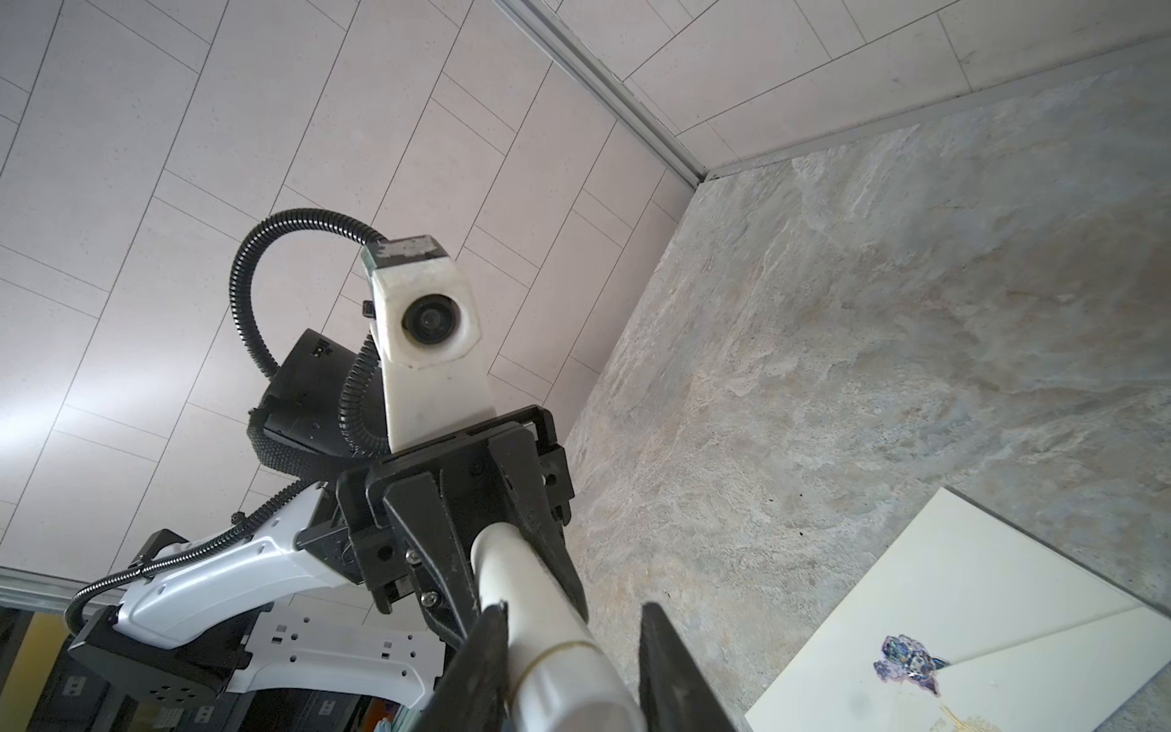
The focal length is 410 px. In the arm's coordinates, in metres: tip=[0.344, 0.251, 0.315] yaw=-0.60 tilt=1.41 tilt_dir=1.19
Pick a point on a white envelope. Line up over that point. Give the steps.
White envelope: at (1002, 623)
Spot straight below the gripper: below the picture
Gap right in the picture ≈ 0.039 m
Gap up in the picture ≈ 0.055 m
Picture right, in the arm's axes = (cos(yaw), sin(yaw)) = (cos(-0.60), sin(-0.60)) = (0.825, -0.565)
Picture up, in the arm's axes = (-sin(yaw), cos(yaw)) = (0.565, 0.825)
Move = gap right × picture right + gap up × picture up = 0.039 × (0.825, -0.565) + 0.055 × (0.565, 0.825) = (0.063, 0.023) m
Target = tip + move = (0.344, 0.251) + (0.063, 0.023) = (0.407, 0.274) m
Length of the move = √(0.063² + 0.023²) = 0.067 m
Lined up already (within 0.02 m)? 0.067 ≥ 0.02, so no
